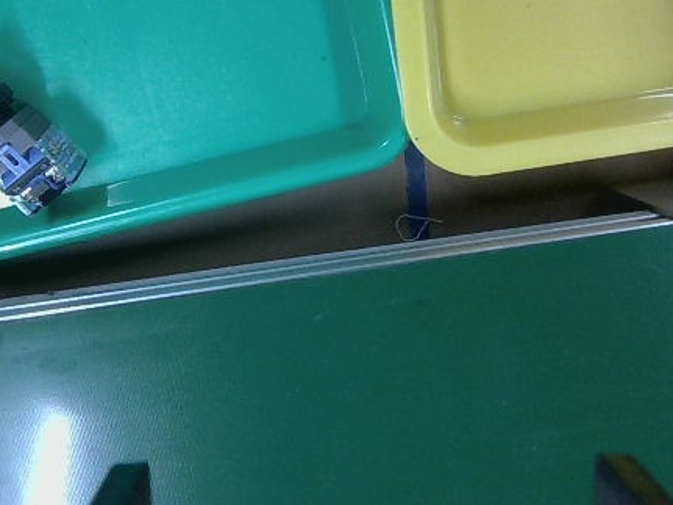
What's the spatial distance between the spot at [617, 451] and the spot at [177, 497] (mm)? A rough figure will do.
208 millimeters.
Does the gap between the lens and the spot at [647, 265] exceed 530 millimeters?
No.
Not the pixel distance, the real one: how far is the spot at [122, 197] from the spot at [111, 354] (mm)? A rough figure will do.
80 millimeters.
